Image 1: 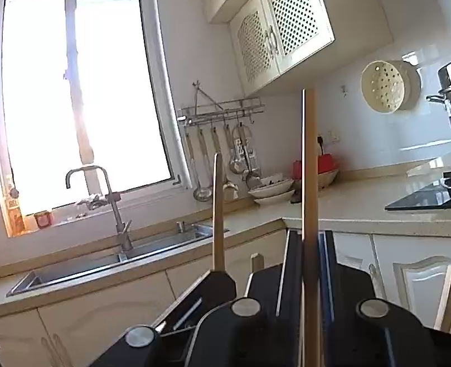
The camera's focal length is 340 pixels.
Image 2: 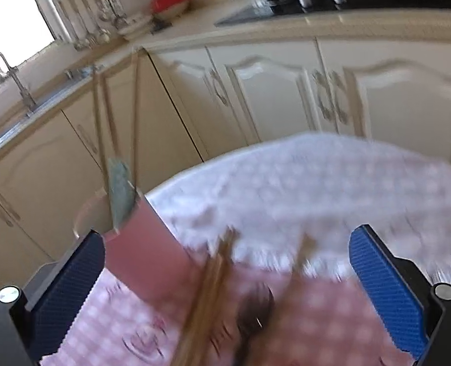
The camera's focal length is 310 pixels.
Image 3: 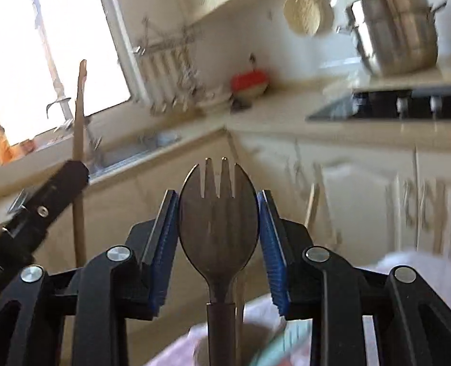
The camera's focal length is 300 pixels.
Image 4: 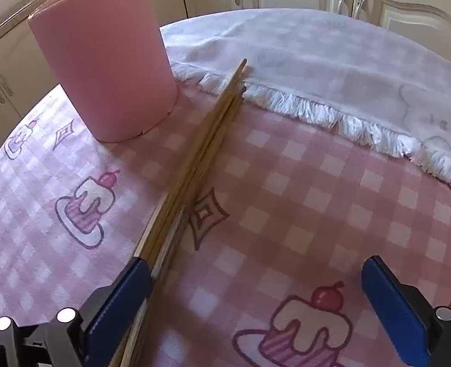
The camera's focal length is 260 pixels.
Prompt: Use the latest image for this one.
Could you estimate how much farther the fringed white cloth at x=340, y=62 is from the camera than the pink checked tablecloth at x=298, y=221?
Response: 0.2 feet.

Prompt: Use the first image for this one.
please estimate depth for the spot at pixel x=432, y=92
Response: 3.5 feet.

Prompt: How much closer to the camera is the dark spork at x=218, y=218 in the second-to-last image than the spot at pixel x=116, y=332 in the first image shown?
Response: 2.7 feet.

